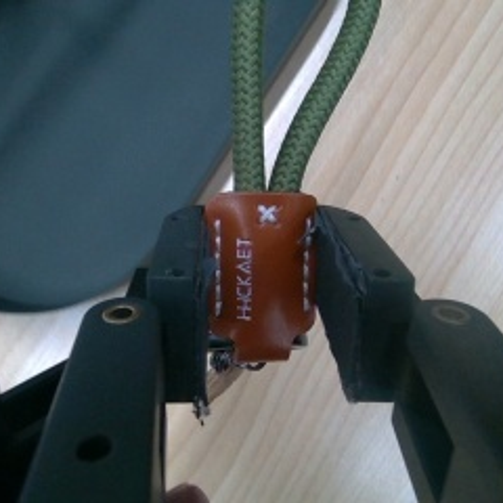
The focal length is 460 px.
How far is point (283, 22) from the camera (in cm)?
23.1
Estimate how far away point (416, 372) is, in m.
0.070
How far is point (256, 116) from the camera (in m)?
0.097
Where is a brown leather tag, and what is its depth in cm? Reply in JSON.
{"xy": [258, 223], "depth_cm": 9.6}
